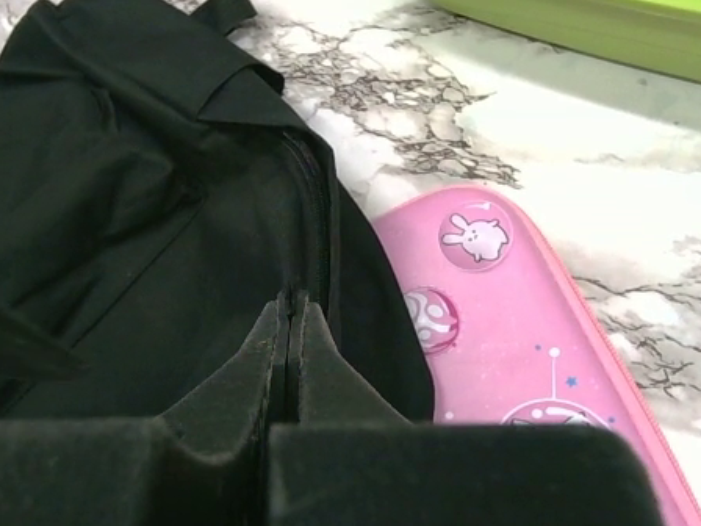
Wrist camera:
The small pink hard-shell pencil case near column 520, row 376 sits 24 cm from the camera.
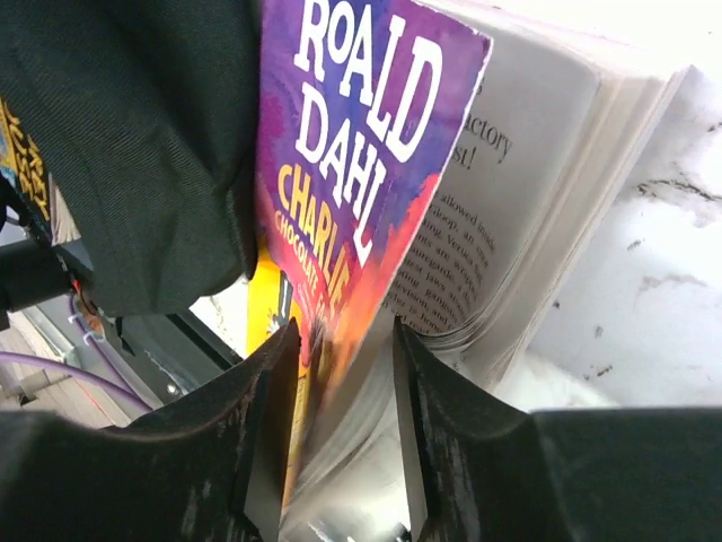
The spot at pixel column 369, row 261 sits 11 cm from the camera.
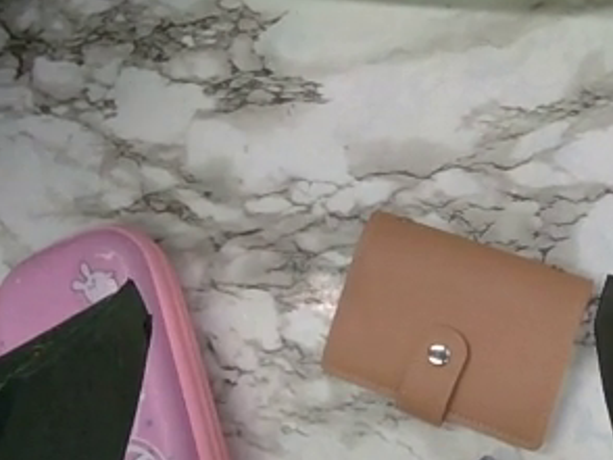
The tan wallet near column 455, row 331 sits 35 cm from the camera.
